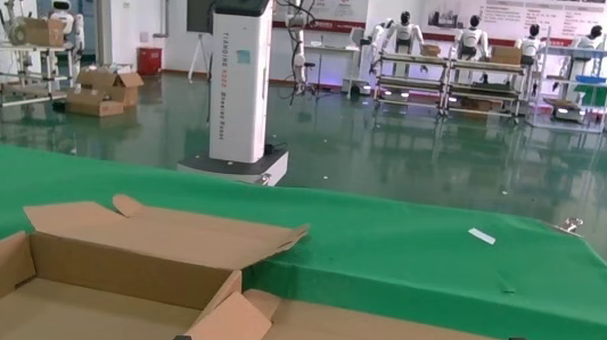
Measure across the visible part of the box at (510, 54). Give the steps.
Physical size ≈ 38.2 cm
Edge pixels: (490, 53), (521, 56)
Apparent size = √((521 − 490)² + (56 − 53)²) = 31 px
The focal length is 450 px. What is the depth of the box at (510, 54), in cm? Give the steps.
Distance from the camera = focal length × physical size ÷ apparent size = 450 × 38.2 ÷ 31 = 554.5 cm
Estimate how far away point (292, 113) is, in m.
5.359
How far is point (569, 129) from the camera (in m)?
5.657
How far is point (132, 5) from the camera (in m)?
6.500
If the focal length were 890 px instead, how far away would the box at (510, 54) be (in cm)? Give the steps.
Distance from the camera = focal length × physical size ÷ apparent size = 890 × 38.2 ÷ 31 = 1096.7 cm
